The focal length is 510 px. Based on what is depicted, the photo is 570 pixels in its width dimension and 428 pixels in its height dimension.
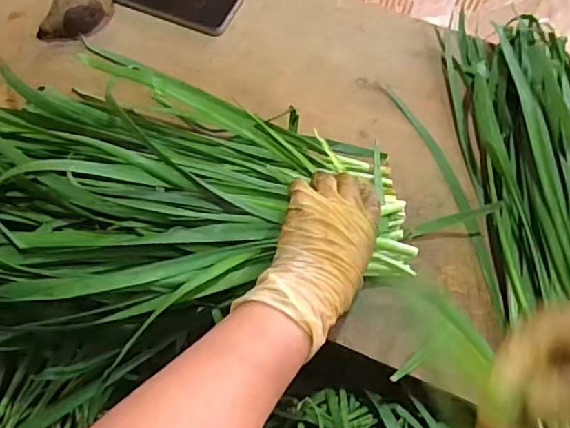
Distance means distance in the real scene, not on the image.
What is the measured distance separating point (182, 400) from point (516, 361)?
0.539ft

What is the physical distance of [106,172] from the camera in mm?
426

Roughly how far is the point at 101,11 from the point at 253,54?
0.182m

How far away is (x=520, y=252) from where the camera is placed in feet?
1.598

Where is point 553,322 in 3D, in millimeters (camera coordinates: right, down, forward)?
(127, 51, 251)

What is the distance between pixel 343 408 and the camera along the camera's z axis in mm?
508

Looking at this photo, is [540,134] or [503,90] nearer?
[540,134]

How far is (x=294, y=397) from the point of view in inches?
21.29

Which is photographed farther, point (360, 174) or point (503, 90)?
point (503, 90)

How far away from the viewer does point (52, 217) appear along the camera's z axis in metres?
0.428

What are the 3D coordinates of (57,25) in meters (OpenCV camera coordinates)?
(-0.259, -0.213, 0.571)

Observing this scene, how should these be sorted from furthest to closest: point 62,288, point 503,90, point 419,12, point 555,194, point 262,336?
1. point 419,12
2. point 503,90
3. point 555,194
4. point 62,288
5. point 262,336

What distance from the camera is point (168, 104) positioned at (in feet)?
1.818

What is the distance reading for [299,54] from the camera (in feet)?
1.958

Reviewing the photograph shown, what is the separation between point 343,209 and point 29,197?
267mm

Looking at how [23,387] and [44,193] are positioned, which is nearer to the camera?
[44,193]

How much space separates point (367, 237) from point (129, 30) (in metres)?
0.386

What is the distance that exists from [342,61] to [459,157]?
0.568 ft

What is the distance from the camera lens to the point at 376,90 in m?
0.582

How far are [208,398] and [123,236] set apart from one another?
0.185 meters

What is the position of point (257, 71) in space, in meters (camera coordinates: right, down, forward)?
(-0.032, -0.162, 0.583)

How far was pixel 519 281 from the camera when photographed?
0.471 metres

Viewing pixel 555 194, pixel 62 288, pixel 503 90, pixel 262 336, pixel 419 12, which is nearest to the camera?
pixel 262 336
